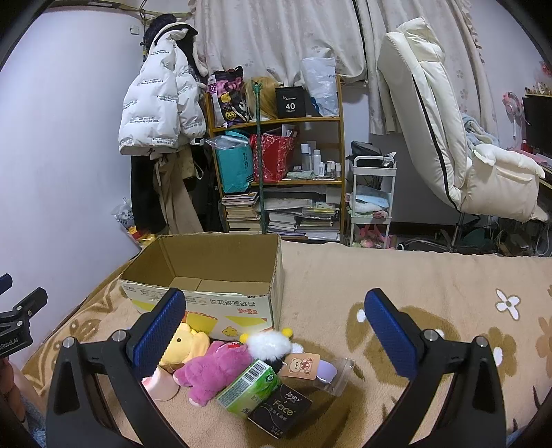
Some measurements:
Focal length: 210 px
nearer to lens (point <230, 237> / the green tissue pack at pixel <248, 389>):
green tissue pack at pixel <248, 389>
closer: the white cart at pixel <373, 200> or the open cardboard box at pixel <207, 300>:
open cardboard box
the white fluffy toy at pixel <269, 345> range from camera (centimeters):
24.1
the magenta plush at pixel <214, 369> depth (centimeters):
21.4
